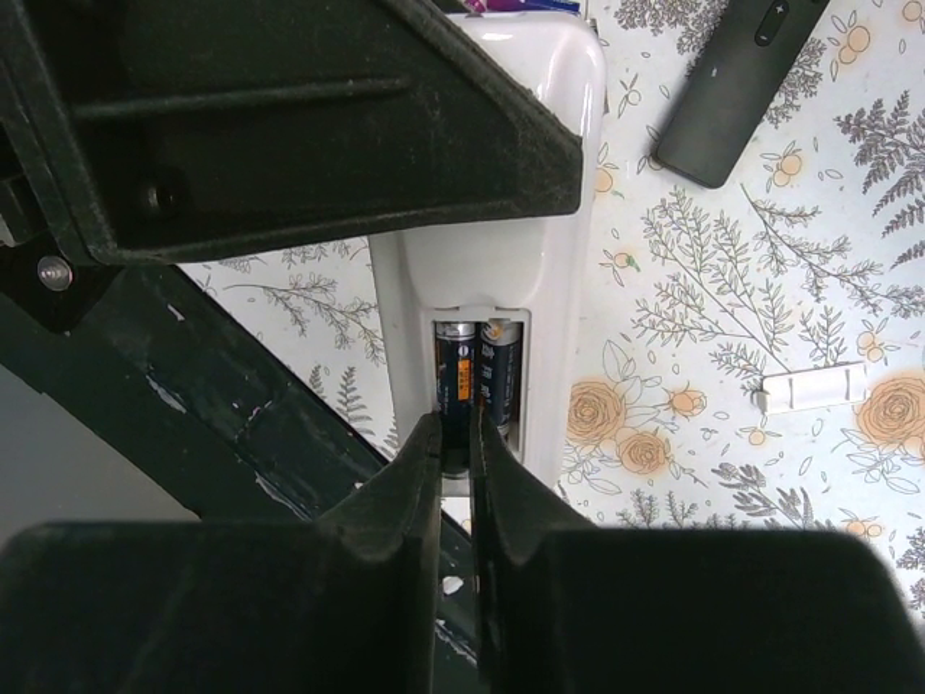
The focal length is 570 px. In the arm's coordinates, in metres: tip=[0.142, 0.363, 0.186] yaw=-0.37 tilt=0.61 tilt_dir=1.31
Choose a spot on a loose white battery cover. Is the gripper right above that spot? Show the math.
Loose white battery cover: at (814, 388)
Where the gripper would land: (457, 425)
Error right in the image ~ 0.183 m
Error up in the image ~ -0.043 m, ignoring height (the point only appears above the landing spot because of the viewpoint)
Image right, in the arm's axes = (cos(yaw), sin(yaw)) = (cos(-0.37), sin(-0.37)) = (0.932, -0.362)
Image up, in the arm's axes = (-sin(yaw), cos(yaw)) = (0.362, 0.932)
Move = error right * image right + error up * image up = 0.183 * (0.932, -0.362) + (-0.043) * (0.362, 0.932) = (0.155, -0.106) m
Goal = tip + move = (0.142, 0.363) + (0.155, -0.106) = (0.297, 0.257) m
Distance to move = sqrt(0.155**2 + (-0.106)**2) = 0.188 m
Lined up (within 0.02 m)? 0.188 >= 0.02, so no
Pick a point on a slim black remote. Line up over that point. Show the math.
Slim black remote: at (737, 73)
Where the gripper would land: (457, 425)
Error right in the image ~ 0.115 m
Error up in the image ~ 0.114 m
Image right, in the arm's axes = (cos(yaw), sin(yaw)) = (cos(-0.37), sin(-0.37)) = (0.932, -0.362)
Image up, in the arm's axes = (-sin(yaw), cos(yaw)) = (0.362, 0.932)
Move = error right * image right + error up * image up = 0.115 * (0.932, -0.362) + 0.114 * (0.362, 0.932) = (0.148, 0.065) m
Goal = tip + move = (0.142, 0.363) + (0.148, 0.065) = (0.290, 0.428) m
Distance to move = sqrt(0.148**2 + 0.065**2) = 0.162 m
Already lined up (within 0.02 m)? 0.162 >= 0.02, so no
